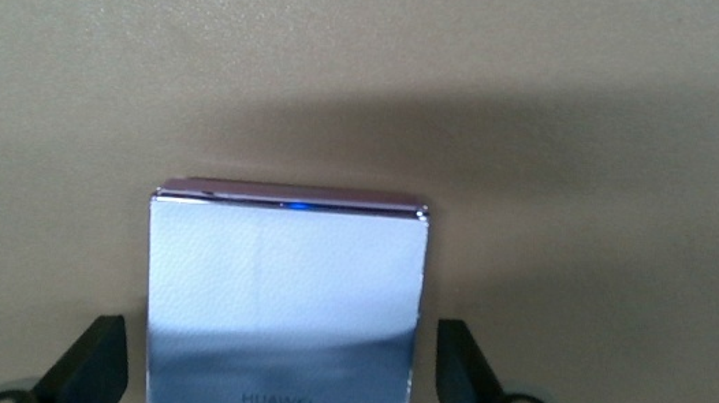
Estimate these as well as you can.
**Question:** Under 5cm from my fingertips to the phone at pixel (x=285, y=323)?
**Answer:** Yes

